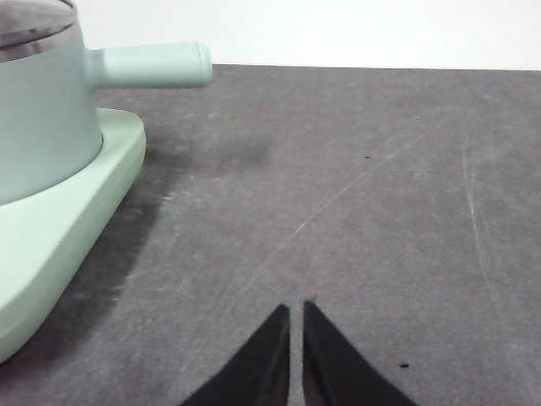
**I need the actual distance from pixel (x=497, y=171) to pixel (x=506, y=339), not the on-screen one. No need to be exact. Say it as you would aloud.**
twenty-one centimetres

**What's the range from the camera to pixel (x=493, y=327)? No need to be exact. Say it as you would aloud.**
twenty-seven centimetres

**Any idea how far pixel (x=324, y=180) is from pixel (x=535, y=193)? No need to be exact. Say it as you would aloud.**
eighteen centimetres

